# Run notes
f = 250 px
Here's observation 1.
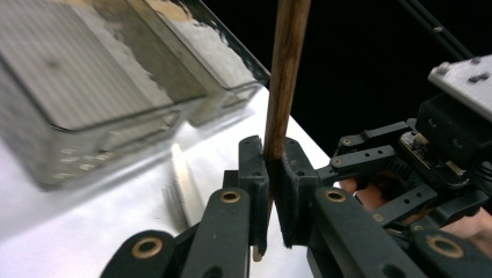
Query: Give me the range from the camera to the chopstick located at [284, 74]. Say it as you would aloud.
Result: Seventy-three millimetres
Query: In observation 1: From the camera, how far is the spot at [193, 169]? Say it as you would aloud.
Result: Two hundred ninety-seven millimetres
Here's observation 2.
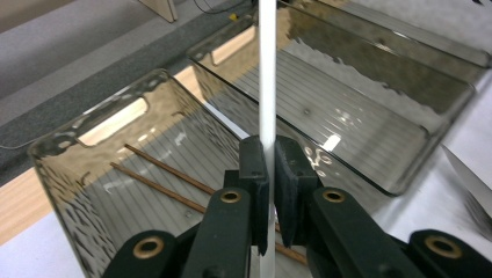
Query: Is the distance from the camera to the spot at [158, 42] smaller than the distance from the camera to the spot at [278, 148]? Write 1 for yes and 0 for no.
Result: 0
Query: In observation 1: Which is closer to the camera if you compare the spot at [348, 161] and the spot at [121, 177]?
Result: The spot at [348, 161]
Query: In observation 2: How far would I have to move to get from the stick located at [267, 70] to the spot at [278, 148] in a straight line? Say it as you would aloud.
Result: Twenty-eight millimetres
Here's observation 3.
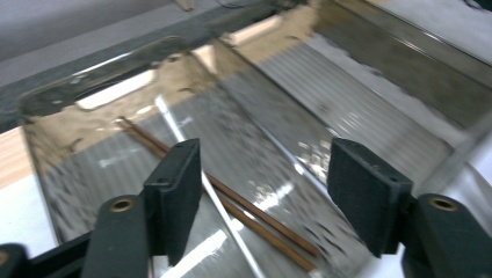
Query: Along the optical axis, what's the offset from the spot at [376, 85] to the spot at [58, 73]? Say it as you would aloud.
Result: Nine hundred thirty-nine millimetres
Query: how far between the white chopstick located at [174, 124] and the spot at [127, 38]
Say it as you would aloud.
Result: One thousand three hundred eighty-five millimetres
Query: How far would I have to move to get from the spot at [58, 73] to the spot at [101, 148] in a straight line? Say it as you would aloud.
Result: One thousand three hundred four millimetres
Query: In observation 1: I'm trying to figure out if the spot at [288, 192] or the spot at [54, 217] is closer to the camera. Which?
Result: The spot at [288, 192]
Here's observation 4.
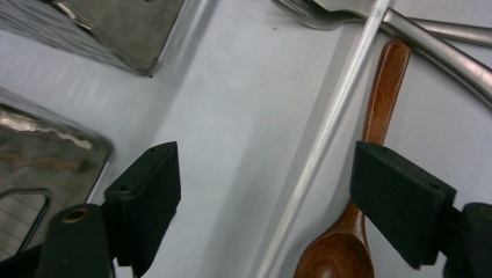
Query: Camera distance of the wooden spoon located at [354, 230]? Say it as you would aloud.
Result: One hundred thirty-four millimetres
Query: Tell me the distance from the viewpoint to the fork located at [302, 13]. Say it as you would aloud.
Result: One hundred sixty-four millimetres
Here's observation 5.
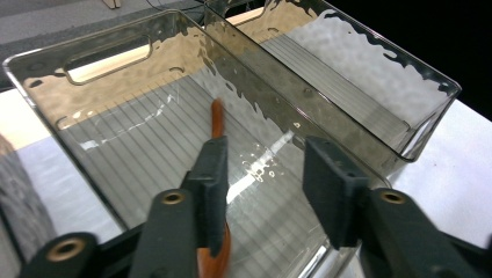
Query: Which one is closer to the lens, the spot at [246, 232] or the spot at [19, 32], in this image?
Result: The spot at [246, 232]
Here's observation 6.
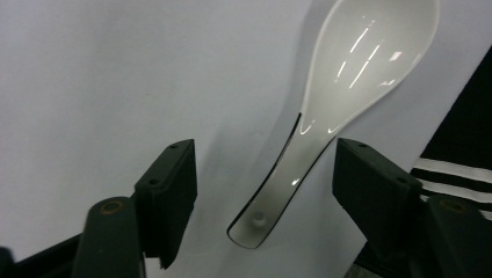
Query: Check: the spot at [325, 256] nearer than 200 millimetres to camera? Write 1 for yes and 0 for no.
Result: 1
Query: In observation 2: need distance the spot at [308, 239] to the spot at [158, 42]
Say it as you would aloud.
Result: One thousand six hundred forty-eight millimetres
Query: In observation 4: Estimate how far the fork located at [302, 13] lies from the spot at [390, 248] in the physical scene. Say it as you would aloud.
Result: One hundred fifty-two millimetres
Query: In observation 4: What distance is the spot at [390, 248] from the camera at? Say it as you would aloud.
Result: One hundred thirty-eight millimetres
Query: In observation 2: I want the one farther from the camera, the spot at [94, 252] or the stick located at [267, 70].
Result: The spot at [94, 252]
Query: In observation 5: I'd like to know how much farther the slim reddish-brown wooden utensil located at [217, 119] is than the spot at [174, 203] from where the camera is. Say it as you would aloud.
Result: Two hundred eleven millimetres
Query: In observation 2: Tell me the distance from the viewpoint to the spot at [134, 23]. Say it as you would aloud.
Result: One thousand six hundred thirty-one millimetres
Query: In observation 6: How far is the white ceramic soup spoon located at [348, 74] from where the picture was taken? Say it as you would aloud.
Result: One hundred eighteen millimetres
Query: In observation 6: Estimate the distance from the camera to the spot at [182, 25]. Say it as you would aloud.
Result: One hundred seventeen millimetres
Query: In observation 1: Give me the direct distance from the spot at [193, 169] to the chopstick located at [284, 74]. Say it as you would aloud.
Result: Two hundred forty-two millimetres
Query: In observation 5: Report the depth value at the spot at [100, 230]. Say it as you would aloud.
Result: One hundred ninety-eight millimetres
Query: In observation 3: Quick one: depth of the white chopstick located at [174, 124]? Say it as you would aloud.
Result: Two hundred eighty-seven millimetres
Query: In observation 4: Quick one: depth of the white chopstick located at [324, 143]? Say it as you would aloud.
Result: One hundred fifty-two millimetres
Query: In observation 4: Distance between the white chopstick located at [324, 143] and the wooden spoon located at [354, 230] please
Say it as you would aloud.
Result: Fifty-one millimetres
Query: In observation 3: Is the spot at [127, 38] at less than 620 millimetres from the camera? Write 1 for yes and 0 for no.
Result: 0
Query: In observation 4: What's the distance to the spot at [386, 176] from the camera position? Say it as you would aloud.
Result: Seventy-nine millimetres
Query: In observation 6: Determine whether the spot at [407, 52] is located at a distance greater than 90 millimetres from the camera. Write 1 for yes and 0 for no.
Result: 1
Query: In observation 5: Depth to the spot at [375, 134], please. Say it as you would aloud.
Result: Three hundred fifteen millimetres
